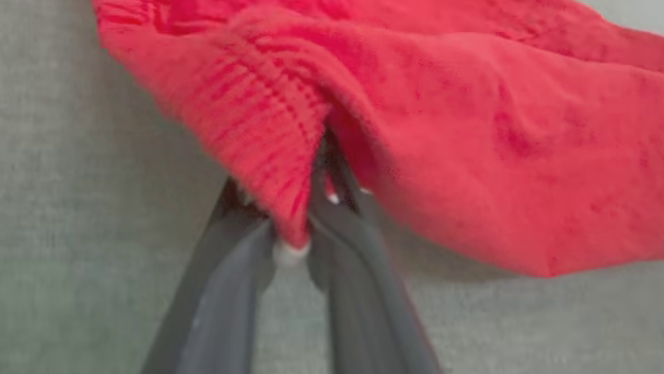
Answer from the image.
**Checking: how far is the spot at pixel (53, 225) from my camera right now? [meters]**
That's 0.129 m.

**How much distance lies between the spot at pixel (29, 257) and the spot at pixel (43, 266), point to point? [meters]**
About 0.004 m, straight-line.

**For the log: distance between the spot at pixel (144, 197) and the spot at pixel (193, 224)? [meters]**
I get 0.016 m.

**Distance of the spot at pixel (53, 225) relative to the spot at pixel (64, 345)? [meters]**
I'd say 0.031 m.

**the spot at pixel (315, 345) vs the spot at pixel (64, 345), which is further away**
The more distant is the spot at pixel (315, 345).

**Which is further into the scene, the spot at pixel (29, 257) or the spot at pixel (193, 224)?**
That would be the spot at pixel (193, 224).

